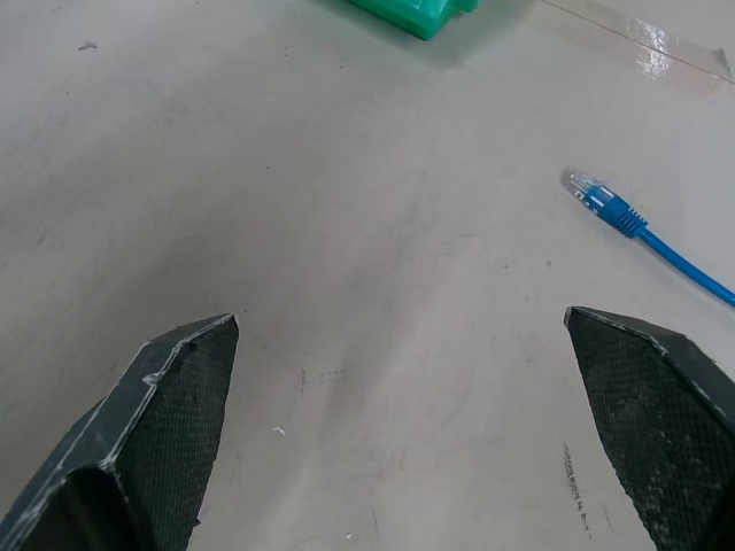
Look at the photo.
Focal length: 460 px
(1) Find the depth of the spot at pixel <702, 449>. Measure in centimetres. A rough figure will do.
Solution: approximately 6 centimetres
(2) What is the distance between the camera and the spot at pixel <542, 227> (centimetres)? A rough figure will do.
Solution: approximately 21 centimetres
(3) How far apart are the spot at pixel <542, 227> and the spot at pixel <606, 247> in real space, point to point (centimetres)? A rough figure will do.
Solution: approximately 3 centimetres
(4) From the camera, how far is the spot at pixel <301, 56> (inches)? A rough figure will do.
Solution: approximately 10 inches
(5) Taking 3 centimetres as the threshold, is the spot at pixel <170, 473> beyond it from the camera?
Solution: yes
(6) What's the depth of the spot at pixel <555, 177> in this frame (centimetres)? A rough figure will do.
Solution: approximately 23 centimetres
